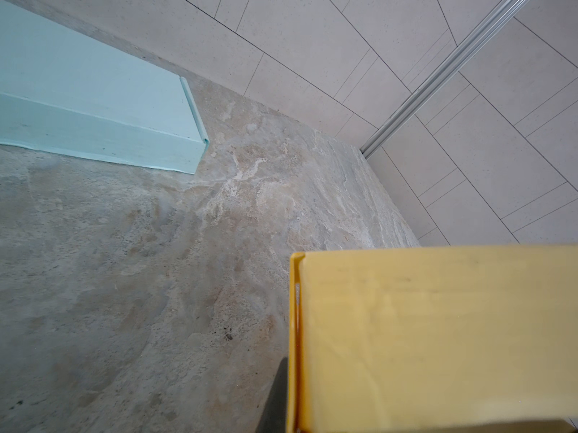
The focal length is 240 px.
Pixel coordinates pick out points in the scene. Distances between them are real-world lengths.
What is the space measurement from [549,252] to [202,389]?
0.199 meters

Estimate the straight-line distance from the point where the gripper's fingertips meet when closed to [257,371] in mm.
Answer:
126

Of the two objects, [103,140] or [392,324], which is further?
[103,140]

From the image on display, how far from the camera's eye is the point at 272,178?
1.234 ft

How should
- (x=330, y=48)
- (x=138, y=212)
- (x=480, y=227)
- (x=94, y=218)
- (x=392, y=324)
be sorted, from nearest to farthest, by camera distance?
(x=392, y=324), (x=94, y=218), (x=138, y=212), (x=330, y=48), (x=480, y=227)

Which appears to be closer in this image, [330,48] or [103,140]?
[103,140]

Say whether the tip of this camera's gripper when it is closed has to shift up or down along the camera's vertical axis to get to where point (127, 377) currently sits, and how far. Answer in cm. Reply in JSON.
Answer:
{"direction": "down", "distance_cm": 3.7}

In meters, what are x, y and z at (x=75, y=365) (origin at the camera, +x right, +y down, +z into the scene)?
(-0.122, 0.080, 0.140)

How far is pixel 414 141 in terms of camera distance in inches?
28.54

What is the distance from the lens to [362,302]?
0.059 metres

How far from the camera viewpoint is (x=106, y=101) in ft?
0.695

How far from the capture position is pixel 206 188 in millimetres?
280

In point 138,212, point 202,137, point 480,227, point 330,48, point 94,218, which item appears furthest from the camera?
point 480,227

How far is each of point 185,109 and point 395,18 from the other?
0.494 metres

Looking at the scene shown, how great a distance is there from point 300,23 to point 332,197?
298 mm

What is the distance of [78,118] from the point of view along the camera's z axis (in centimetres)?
19.3

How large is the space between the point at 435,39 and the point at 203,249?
711 mm

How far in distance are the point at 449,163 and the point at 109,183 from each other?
2.457 ft

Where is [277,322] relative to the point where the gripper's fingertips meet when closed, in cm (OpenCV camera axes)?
(-1.4, 4.2, 14.3)

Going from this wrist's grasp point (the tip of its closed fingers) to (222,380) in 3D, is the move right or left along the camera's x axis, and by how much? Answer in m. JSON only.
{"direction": "left", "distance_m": 0.053}

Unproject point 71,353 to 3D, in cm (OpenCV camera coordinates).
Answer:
(-12.6, 7.4, 14.2)

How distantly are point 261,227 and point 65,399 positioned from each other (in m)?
0.203

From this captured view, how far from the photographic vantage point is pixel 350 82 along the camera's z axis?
1.962ft

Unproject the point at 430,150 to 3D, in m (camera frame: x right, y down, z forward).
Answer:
(0.411, -0.177, 0.693)

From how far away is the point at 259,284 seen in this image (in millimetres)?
247

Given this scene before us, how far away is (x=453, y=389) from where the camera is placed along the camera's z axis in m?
0.048
